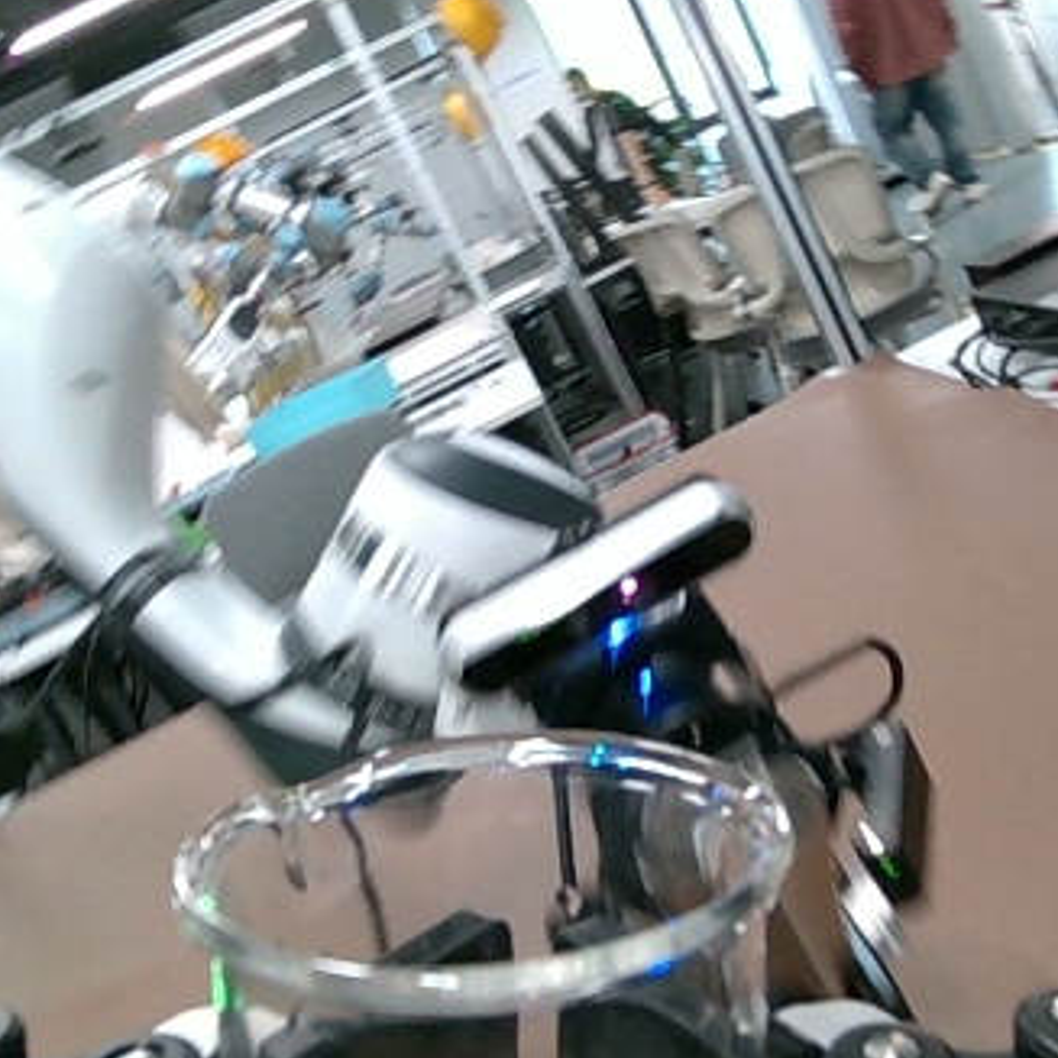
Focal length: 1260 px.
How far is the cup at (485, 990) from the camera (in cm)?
10.5
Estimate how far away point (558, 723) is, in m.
0.402
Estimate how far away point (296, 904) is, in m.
0.125
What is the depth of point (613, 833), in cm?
13.9
